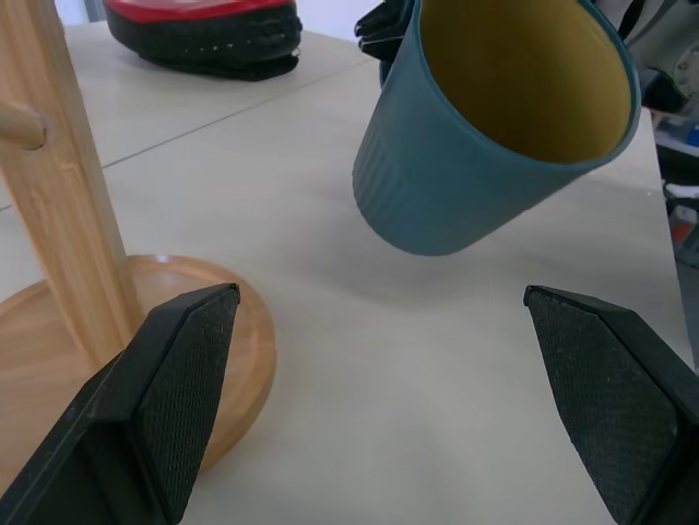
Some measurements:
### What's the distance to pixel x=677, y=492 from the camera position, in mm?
61 mm

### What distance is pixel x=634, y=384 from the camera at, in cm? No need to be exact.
7 cm

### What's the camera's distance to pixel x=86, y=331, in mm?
157 mm

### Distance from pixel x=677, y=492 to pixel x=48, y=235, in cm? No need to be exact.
16 cm

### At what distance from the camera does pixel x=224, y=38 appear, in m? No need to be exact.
0.44 m

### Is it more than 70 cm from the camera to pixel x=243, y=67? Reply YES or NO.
NO

